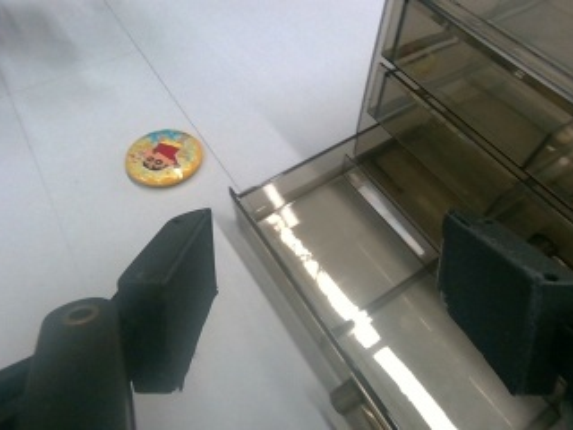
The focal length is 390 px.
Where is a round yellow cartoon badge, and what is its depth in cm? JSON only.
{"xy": [163, 160], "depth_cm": 22.3}
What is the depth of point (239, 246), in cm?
20.2
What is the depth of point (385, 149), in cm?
22.1
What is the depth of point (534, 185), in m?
0.138
